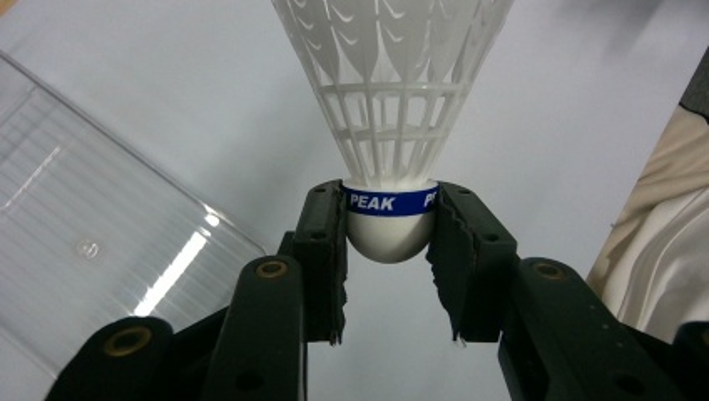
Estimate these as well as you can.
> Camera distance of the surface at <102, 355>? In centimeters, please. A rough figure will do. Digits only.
5
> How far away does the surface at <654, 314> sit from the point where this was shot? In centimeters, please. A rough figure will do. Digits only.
29
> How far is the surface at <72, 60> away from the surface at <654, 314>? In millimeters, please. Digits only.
507
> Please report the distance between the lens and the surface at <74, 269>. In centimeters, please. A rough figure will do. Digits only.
26
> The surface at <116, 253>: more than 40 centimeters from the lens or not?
no
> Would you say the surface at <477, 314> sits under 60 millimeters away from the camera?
no
